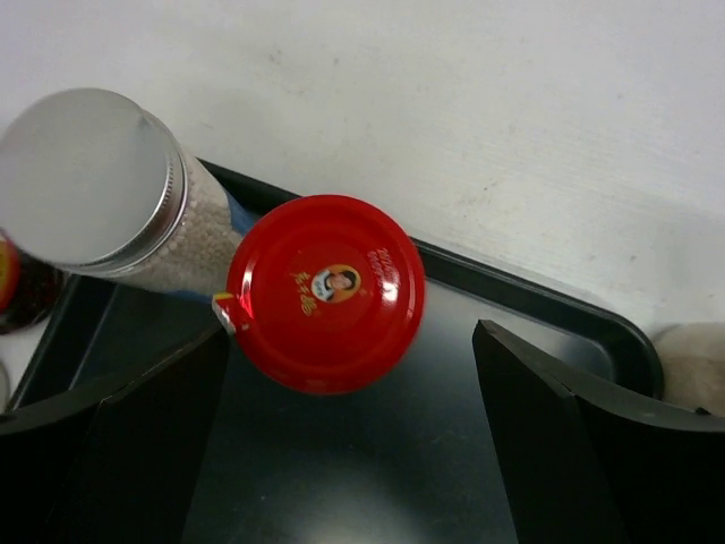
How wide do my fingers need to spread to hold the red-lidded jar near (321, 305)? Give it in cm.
6.5 centimeters.
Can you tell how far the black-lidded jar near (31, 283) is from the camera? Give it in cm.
25.3 centimeters.
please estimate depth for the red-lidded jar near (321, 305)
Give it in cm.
14.4 centimeters.
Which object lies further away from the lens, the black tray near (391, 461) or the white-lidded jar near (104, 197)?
The black tray.
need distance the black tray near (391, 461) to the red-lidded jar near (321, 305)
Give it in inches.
6.4 inches.
